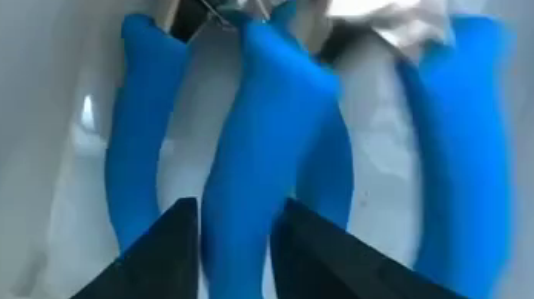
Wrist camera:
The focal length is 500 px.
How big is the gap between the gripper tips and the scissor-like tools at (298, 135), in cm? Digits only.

2.7

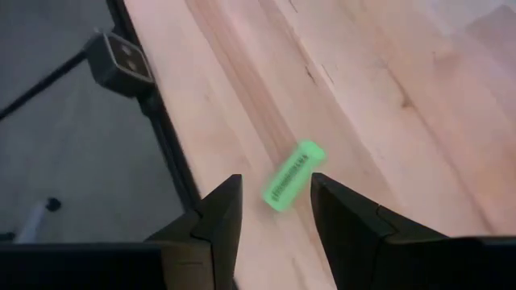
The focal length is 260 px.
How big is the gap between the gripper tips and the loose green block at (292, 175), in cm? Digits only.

9.4

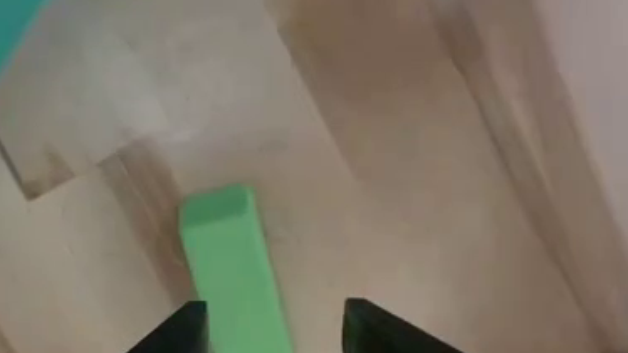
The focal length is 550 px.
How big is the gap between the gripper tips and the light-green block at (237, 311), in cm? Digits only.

4.7

